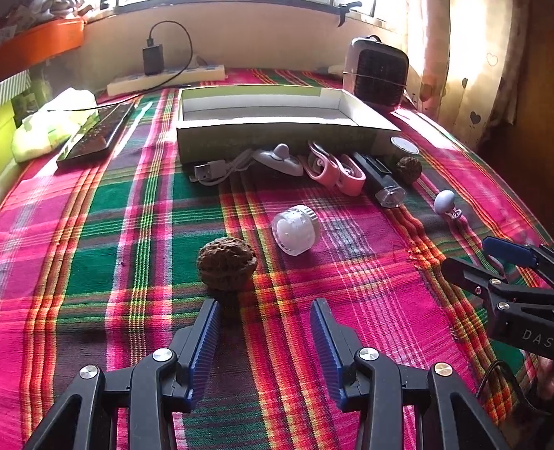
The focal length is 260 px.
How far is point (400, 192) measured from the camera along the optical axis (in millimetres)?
198

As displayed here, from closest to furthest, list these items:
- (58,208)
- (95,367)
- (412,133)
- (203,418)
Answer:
(95,367)
(203,418)
(58,208)
(412,133)

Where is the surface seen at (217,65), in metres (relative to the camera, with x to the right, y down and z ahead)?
(-0.127, -0.358, 0.484)

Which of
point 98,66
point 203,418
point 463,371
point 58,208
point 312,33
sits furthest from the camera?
point 312,33

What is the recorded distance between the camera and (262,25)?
509 millimetres

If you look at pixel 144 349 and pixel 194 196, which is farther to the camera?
pixel 194 196

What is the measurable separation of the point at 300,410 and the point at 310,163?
7.50 inches

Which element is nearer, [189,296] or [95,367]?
[95,367]

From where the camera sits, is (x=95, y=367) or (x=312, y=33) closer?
(x=95, y=367)

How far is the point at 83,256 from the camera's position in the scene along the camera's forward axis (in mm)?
139

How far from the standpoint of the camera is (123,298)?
0.124m

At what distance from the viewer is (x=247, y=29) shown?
50.9 centimetres

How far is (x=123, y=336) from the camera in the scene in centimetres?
10.8

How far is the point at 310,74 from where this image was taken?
60.2 centimetres

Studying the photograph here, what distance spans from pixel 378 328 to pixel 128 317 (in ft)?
0.455

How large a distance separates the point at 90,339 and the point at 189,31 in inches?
26.09

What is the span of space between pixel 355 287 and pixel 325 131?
15.7 cm

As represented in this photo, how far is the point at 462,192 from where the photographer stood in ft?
0.853

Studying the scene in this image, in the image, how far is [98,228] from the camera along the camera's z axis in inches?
6.24

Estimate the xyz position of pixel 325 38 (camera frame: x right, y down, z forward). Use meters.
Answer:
(0.140, -0.517, 0.565)

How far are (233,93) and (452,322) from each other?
1.159 ft

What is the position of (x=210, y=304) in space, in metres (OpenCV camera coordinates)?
(-0.029, 0.035, 0.107)

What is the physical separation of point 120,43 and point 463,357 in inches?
31.03
